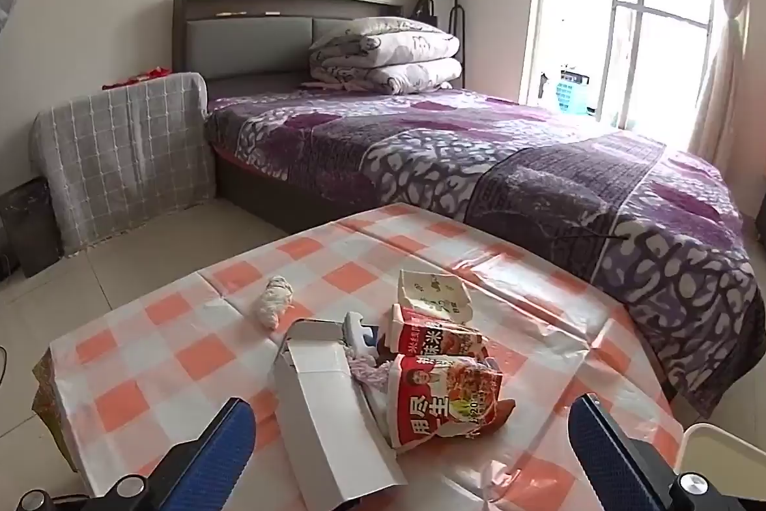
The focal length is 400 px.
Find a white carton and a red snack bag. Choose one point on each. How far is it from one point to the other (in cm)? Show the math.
White carton: pixel (342, 459), depth: about 25.4 cm
Red snack bag: pixel (436, 394), depth: about 29.2 cm
Offset across the image: about 7.6 cm
Depth offset = 29.2 - 25.4 = 3.8 cm
Straight-line distance = sqrt(offset across the image^2 + depth offset^2) = sqrt(7.6^2 + 3.8^2) = 8.5 cm
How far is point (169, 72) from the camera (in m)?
1.226
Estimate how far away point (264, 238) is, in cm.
117.7
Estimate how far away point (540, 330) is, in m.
0.463
